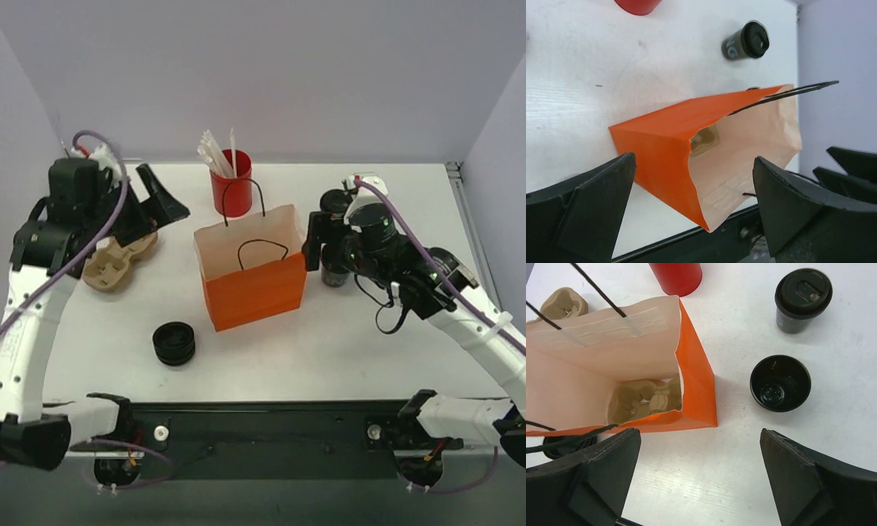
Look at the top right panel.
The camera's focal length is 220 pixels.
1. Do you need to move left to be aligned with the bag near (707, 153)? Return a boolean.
false
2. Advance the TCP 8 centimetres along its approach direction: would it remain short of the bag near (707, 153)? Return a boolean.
true
